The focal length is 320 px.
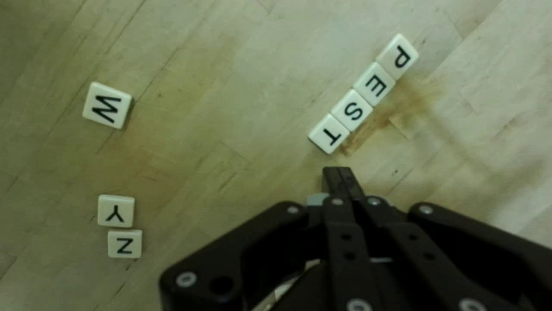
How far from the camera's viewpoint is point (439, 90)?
192mm

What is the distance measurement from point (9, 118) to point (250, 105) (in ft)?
0.389

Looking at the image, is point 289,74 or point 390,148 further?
point 390,148

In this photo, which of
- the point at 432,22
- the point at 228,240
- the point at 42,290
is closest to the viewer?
the point at 228,240

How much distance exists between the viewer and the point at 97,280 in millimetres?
202

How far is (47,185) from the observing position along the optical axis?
0.565 ft

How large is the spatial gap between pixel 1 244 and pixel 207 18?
0.566 feet

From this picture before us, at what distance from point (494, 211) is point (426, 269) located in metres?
0.202

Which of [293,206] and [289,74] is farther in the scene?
[289,74]

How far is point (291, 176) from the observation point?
0.197 metres

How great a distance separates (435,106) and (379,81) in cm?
4.5

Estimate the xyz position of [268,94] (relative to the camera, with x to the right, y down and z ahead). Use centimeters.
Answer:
(-0.5, -3.4, 17.4)

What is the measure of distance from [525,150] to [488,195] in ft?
0.130

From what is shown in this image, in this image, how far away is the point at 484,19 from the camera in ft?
0.587

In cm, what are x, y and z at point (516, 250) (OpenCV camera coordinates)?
(7.3, 2.9, 9.7)

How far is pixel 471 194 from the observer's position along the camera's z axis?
0.229 metres

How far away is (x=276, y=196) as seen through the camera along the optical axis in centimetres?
20.2

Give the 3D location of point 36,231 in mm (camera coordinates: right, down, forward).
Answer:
(-139, 43, 182)

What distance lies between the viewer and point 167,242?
0.200 meters

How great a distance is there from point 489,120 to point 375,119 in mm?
80

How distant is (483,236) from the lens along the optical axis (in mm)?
105

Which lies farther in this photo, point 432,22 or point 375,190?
point 375,190

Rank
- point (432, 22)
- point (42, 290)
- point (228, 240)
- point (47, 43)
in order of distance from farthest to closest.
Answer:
1. point (42, 290)
2. point (432, 22)
3. point (47, 43)
4. point (228, 240)
